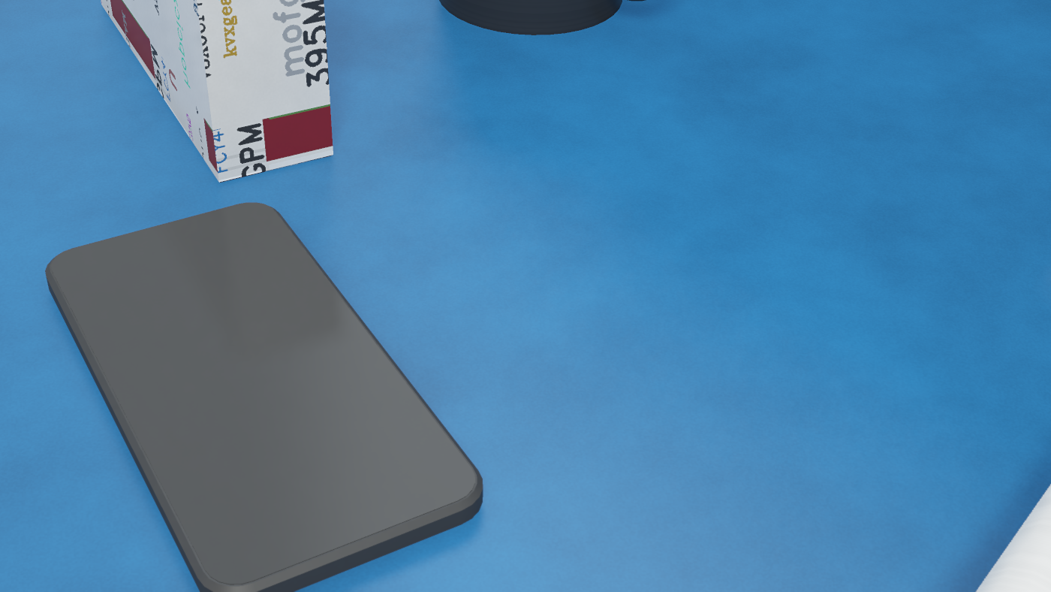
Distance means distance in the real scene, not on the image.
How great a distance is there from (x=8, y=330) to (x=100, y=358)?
41mm

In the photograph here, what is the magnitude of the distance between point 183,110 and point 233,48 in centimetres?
5.4

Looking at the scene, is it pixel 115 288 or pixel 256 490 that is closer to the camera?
pixel 256 490

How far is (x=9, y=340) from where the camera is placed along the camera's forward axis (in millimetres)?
391

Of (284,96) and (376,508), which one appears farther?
(284,96)

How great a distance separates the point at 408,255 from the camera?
0.431m

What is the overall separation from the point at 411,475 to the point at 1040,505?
6.04 inches

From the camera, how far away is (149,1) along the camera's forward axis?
1.582ft

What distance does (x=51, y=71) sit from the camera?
0.520 meters

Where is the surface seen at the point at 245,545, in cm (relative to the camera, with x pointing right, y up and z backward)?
(-6.6, -5.9, -32.1)

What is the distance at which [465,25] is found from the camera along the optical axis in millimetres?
564

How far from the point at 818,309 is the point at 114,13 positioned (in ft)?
1.018

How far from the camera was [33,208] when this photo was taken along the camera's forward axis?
445mm

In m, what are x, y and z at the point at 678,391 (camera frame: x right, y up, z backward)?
(0.043, -0.027, -0.383)

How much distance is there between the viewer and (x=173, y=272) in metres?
0.406

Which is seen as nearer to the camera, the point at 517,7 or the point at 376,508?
the point at 376,508

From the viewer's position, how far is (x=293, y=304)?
39.6 centimetres
